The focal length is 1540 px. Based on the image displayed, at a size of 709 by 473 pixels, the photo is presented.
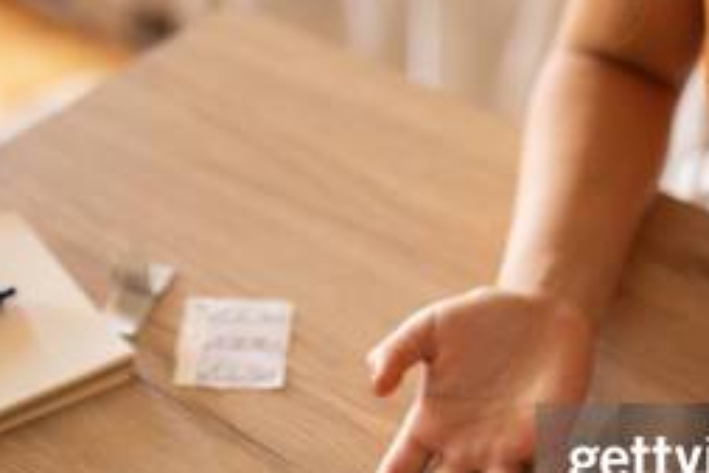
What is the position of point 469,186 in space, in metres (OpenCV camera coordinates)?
(0.08, -0.04, 1.12)

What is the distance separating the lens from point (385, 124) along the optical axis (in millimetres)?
1170

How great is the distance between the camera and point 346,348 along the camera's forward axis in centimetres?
100

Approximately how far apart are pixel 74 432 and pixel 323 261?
0.70 feet

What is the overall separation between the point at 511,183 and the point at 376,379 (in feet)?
0.81

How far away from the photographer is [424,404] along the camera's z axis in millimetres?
933

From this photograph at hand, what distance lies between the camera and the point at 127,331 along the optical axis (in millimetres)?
1007

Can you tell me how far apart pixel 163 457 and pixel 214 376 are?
0.07 m

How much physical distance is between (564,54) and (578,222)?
0.17 metres

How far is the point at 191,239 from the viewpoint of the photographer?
42.6 inches

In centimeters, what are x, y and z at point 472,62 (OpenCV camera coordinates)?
(16, -24, 217)

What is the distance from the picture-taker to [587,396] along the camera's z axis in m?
0.95

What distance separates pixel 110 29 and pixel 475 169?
1.78m

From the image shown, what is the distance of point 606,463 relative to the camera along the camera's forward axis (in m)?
0.91

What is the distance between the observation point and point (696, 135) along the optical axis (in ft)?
5.51

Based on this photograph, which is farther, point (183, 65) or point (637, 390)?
point (183, 65)

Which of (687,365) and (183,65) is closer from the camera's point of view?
(687,365)

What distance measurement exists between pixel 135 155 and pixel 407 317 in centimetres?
27

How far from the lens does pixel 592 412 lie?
938 millimetres

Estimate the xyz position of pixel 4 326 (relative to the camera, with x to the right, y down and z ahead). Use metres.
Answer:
(-0.23, 0.06, 1.00)
